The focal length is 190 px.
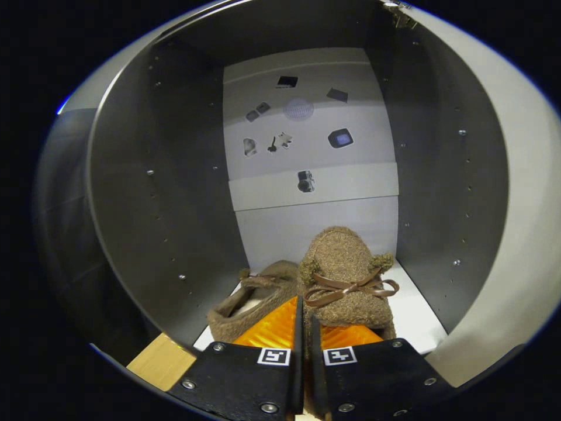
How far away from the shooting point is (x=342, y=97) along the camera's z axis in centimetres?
30.5

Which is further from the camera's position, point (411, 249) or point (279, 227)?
point (279, 227)

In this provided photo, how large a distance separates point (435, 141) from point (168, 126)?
1.133 feet

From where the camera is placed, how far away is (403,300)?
0.213 metres

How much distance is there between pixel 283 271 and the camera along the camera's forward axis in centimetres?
28.9

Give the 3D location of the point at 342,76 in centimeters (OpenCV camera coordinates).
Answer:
(11.6, -32.6, 29.1)

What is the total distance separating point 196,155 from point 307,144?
7.84 inches

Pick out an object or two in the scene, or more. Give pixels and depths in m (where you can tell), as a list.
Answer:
- back panel (311, 146): 0.338 m
- shoe cabinet (160, 175): 0.205 m
- brown bow (349, 289)
- light grey cabinet door (534, 204)
- white floor (416, 316): 0.169 m

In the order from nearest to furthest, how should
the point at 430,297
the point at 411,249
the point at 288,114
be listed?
the point at 430,297
the point at 411,249
the point at 288,114

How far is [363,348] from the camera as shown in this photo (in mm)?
56

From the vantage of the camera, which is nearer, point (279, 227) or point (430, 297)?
point (430, 297)

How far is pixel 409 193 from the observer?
263 millimetres

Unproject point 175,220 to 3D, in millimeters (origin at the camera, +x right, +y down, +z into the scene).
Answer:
(-141, 14, 227)

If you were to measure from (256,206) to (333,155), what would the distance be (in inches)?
7.41

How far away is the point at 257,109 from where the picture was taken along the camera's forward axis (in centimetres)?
34.8

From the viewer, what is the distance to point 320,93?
31.4 cm

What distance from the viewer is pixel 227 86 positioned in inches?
13.64

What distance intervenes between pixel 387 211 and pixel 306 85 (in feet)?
1.114
